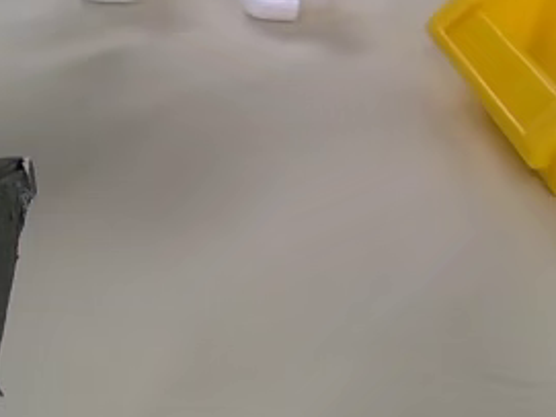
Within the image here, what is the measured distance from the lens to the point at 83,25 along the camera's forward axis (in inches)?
16.97

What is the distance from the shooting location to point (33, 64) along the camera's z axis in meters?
0.39

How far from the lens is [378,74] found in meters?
0.43

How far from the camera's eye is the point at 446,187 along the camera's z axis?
1.135 feet

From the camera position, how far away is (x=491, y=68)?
1.231 feet

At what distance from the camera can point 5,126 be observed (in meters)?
0.34

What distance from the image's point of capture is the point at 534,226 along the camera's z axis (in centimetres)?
33.1

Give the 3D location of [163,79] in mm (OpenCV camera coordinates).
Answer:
(-56, -63, 392)

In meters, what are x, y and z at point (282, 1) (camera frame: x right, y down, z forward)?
(0.002, -0.117, 0.447)

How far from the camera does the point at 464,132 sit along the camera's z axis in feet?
1.27

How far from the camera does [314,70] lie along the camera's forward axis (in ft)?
1.38
